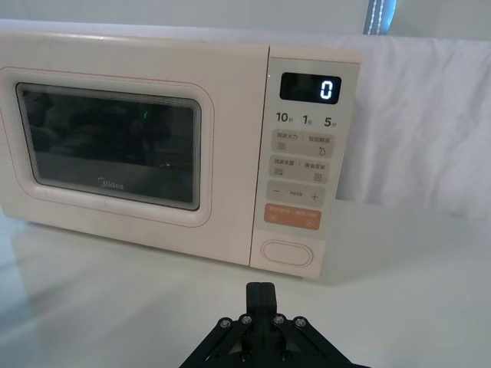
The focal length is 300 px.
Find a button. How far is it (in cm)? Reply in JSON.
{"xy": [281, 252], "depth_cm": 33.5}
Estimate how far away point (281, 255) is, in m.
0.336
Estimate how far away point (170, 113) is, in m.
0.309
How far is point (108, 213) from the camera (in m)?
0.371
